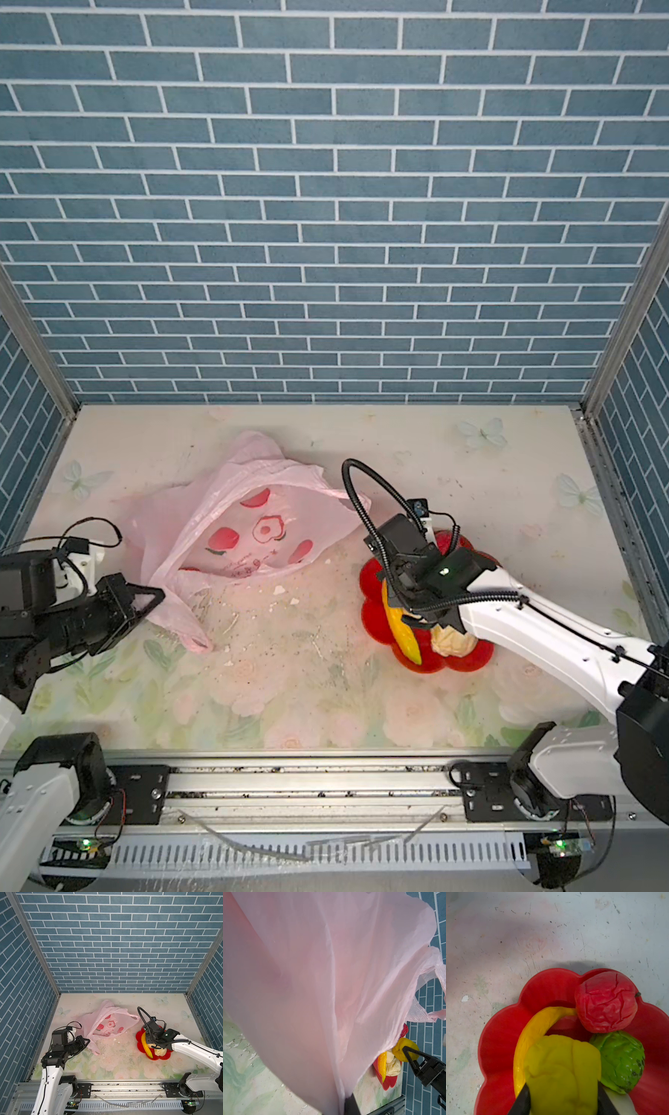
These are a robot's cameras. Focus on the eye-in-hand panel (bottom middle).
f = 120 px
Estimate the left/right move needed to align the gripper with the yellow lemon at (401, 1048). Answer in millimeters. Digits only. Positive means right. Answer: 184
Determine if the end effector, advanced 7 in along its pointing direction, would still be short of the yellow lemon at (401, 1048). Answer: yep
